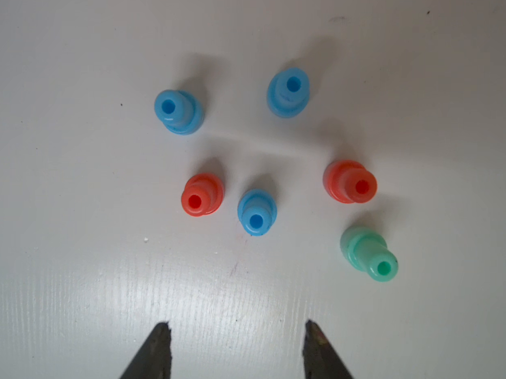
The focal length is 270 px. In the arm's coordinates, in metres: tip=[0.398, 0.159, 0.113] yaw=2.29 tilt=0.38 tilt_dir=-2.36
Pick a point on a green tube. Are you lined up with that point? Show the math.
Green tube: at (364, 246)
Where the gripper would land: (241, 249)
Offset right in the picture ≈ 0.076 m
Offset up in the picture ≈ 0.011 m
Picture right, in the arm's axes = (cos(yaw), sin(yaw)) = (cos(2.29), sin(2.29)) = (-0.659, 0.752)
Picture up, in the arm's axes = (-sin(yaw), cos(yaw)) = (-0.752, -0.659)
Move = offset right × picture right + offset up × picture up = 0.076 × (-0.659, 0.752) + 0.011 × (-0.752, -0.659) = (-0.058, 0.050) m
Goal = tip + move = (0.398, 0.159) + (-0.058, 0.050) = (0.340, 0.209) m
Distance to move = √((-0.058)² + 0.050²) = 0.077 m
Lined up (within 0.02 m)? 0.077 ≥ 0.02, so no
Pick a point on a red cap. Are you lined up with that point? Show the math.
Red cap: at (348, 180)
Where the gripper would land: (241, 249)
Offset right in the picture ≈ 0.061 m
Offset up in the picture ≈ 0.049 m
Picture right, in the arm's axes = (cos(yaw), sin(yaw)) = (cos(2.29), sin(2.29)) = (-0.659, 0.752)
Picture up, in the arm's axes = (-sin(yaw), cos(yaw)) = (-0.752, -0.659)
Move = offset right × picture right + offset up × picture up = 0.061 × (-0.659, 0.752) + 0.049 × (-0.752, -0.659) = (-0.077, 0.014) m
Goal = tip + move = (0.398, 0.159) + (-0.077, 0.014) = (0.321, 0.173) m
Distance to move = √((-0.077)² + 0.014²) = 0.078 m
Lined up (within 0.02 m)? 0.078 ≥ 0.02, so no
